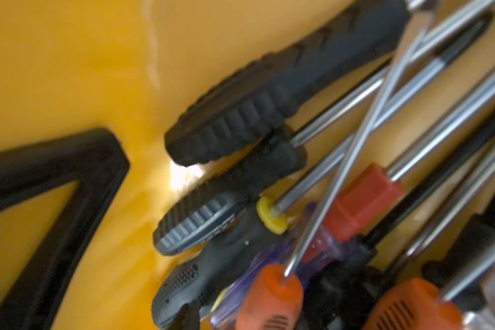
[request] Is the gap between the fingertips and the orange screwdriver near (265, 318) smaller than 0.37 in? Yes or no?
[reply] no
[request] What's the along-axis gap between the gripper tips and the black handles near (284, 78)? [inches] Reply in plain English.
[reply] 0.3 in forward.
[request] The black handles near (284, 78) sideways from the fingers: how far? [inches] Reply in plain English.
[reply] My estimate is 0.4 in to the right.
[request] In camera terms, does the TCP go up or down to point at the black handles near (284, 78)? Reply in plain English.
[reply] Move up in the image.
